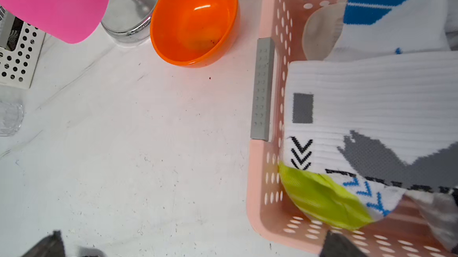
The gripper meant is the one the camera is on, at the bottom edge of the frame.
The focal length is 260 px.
Determine if the end effector, advanced 2.9 centimeters along its pointing direction, would still be short of the pink basket seen at [414, 244].
a. No
b. Yes
b. Yes
how should the end effector move to reach the orange bowl seen at [195, 19], relative to itself
a. 0.3 centimeters right; 2.3 centimeters down; 28.5 centimeters forward
b. 0.3 centimeters right; 2.3 centimeters up; 28.5 centimeters forward
b. 0.3 centimeters right; 2.3 centimeters up; 28.5 centimeters forward
The pink basket seen at [414, 244]: left or right of the hand?
a. right
b. left
a. right
